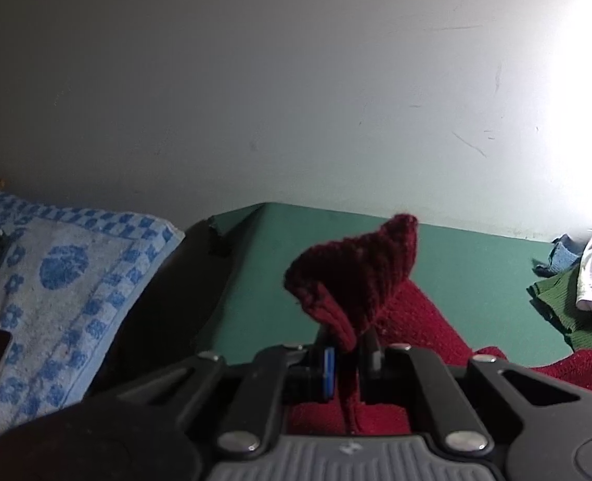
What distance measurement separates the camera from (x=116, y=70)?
46.9cm

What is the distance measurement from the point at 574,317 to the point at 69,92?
769mm

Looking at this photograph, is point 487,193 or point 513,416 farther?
point 487,193

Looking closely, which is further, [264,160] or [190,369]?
[264,160]

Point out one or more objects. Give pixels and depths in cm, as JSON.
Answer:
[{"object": "blue patterned towel", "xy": [66, 283], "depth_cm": 40.0}, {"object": "green table", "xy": [473, 268], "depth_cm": 46.8}]

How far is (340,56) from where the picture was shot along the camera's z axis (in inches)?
16.99

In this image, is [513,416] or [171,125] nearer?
[513,416]

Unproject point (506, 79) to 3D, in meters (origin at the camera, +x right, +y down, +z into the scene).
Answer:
(0.261, -0.207, 0.409)

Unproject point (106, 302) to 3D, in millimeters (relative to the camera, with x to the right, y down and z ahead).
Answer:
(-212, 68, 389)

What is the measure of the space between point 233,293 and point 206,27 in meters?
0.33

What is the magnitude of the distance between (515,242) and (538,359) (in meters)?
0.23

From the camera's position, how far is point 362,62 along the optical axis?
1.415 ft

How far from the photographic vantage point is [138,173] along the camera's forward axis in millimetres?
558

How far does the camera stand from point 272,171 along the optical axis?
532 millimetres

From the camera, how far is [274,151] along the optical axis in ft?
1.69

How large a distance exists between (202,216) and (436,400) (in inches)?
21.61

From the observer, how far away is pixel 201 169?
1.782ft

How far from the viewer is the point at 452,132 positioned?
464mm
